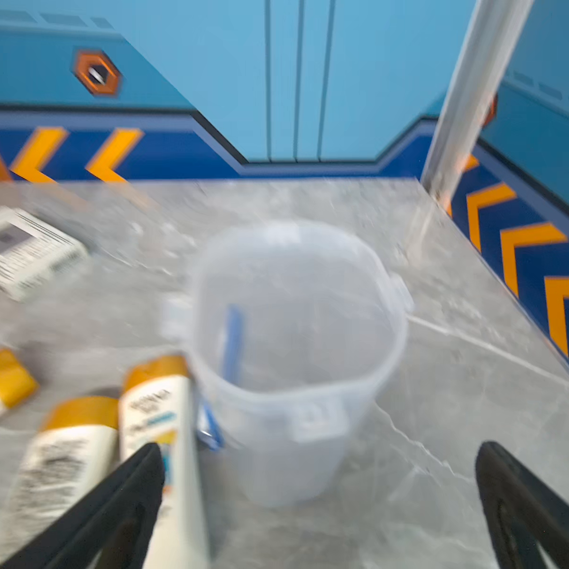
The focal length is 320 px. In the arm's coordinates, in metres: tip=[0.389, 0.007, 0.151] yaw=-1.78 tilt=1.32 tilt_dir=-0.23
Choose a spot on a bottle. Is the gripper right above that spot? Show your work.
Bottle: at (156, 408)
Spot straight below the gripper: (300, 556)
Error right in the picture ≈ -0.094 m
Error up in the picture ≈ 0.061 m
Picture right, in the arm's axes = (cos(yaw), sin(yaw)) = (cos(-1.78), sin(-1.78)) = (-0.208, -0.978)
Picture up, in the arm's axes = (-sin(yaw), cos(yaw)) = (0.978, -0.208)
Move = error right * picture right + error up * picture up = -0.094 * (-0.208, -0.978) + 0.061 * (0.978, -0.208) = (0.079, 0.079) m
Goal = tip + move = (0.389, 0.007) + (0.079, 0.079) = (0.468, 0.086) m
Distance to move = sqrt(0.079^2 + 0.079^2) = 0.112 m
Lined up (within 0.02 m)? 0.112 >= 0.02, so no
